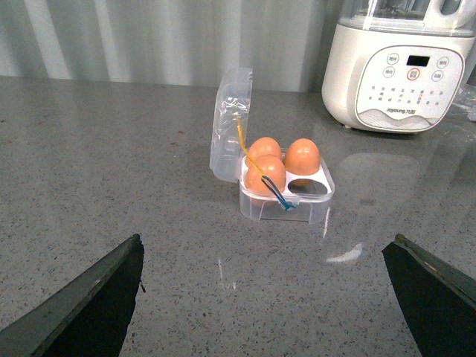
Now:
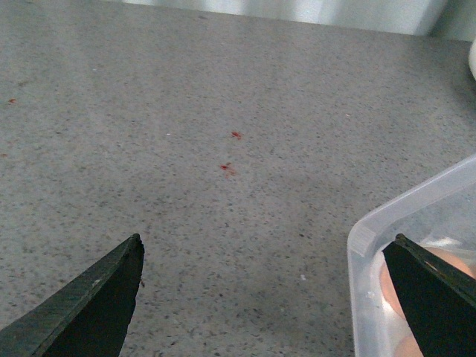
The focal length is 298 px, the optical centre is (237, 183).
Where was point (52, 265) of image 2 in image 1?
[73, 177]
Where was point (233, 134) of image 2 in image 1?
[179, 132]
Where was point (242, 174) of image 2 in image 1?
[182, 145]
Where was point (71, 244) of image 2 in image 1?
[83, 171]
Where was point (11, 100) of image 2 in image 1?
[39, 123]
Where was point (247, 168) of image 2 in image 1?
[185, 143]
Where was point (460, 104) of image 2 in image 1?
[318, 118]
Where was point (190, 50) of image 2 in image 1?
[155, 101]
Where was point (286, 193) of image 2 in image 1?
[207, 151]
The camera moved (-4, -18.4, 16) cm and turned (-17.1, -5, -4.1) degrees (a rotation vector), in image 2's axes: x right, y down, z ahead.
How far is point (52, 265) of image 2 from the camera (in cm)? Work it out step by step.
In image 1: (73, 177)
Lens distortion: small
Without the rotation = (73, 177) rotated by (17.1, 5, 4.1) degrees = (101, 76)
Parallax in y = 76 - 265 = -189 px
Pixels from centre = 76 - 183 = -107 px
Depth = (focal length * move down - pixels from centre * move ahead) / parallax = (298 * (-18.4) - (-107) * 16) / (-189) = (-5483.2 - (-1712)) / (-189) = -3771.2 / (-189) = 20.0 cm
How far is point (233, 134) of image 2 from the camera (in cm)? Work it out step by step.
In image 1: (179, 132)
Lens distortion: small
Without the rotation = (179, 132) rotated by (17.1, 5, 4.1) degrees = (209, 30)
Parallax in y = 30 - 134 = -104 px
Pixels from centre = 30 - 183 = -153 px
Depth = (focal length * move down - pixels from centre * move ahead) / parallax = (298 * (-18.4) - (-153) * 16) / (-104) = (-5483.2 - (-2448)) / (-104) = -3035.2 / (-104) = 29.2 cm
